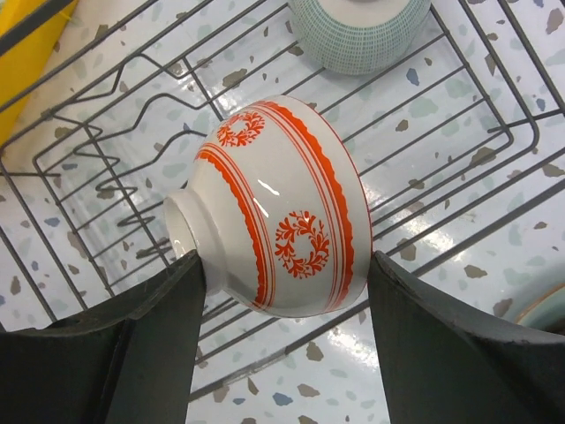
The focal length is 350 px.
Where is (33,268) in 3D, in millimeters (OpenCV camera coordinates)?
(-255, 51, 343)

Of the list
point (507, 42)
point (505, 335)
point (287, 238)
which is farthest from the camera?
point (507, 42)

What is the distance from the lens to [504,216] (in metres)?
0.298

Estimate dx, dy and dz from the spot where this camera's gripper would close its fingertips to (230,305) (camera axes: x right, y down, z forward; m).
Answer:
(-0.054, 0.065, 0.178)

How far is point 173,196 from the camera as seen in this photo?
0.143 metres

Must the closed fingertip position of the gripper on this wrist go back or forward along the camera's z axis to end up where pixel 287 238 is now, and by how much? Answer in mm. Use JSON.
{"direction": "back", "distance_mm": 20}

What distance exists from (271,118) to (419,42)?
22.7 cm

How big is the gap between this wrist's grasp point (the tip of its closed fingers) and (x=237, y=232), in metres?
0.027

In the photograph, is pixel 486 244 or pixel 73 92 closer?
pixel 486 244

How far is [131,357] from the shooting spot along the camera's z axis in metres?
0.074

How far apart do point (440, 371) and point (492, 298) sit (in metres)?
0.280

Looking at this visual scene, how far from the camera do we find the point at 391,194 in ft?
1.010

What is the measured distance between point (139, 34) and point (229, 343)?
0.987 ft

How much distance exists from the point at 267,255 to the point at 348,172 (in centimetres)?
4.4

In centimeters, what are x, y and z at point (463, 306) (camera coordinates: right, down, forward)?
(4.3, 2.2, 8.5)

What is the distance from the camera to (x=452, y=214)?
0.998 ft

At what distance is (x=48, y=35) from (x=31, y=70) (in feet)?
0.117

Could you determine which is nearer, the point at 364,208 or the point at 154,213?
the point at 364,208

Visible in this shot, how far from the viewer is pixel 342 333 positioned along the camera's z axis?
12.59 inches

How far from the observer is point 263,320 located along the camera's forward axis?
12.81 inches

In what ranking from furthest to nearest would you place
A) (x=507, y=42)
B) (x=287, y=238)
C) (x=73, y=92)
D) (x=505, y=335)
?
(x=73, y=92)
(x=507, y=42)
(x=287, y=238)
(x=505, y=335)

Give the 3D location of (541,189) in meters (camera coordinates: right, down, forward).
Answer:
(0.218, -0.024, 0.296)

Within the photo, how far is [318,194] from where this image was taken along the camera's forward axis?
5.07 inches

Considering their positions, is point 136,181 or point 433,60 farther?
point 136,181

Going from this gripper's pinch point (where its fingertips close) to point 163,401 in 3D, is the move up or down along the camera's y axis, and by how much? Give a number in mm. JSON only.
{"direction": "down", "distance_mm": 31}

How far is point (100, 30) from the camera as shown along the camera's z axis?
1.055 feet

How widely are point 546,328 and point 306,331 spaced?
19.8cm
